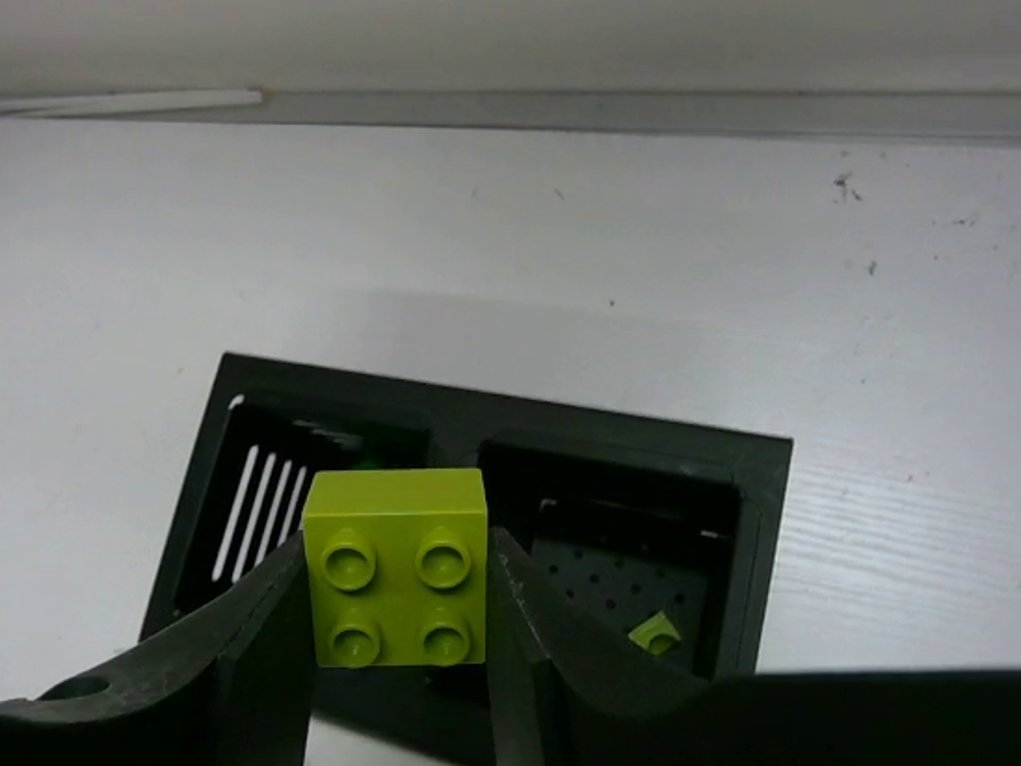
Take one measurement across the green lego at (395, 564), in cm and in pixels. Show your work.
Real span ≈ 3.6 cm
Edge pixels: (394, 472), (398, 665)
Span in pixels = √((398 - 394)² + (665 - 472)²) = 193 px
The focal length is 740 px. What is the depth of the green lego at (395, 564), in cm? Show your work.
Distance = focal length · real span / span in pixels = 740 · 3.6 / 193 = 13.8 cm
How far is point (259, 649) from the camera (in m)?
0.091
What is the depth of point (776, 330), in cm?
33.0
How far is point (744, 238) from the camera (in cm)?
34.4
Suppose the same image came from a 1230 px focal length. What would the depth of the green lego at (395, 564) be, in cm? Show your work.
Distance = focal length · real span / span in pixels = 1230 · 3.6 / 193 = 22.9 cm
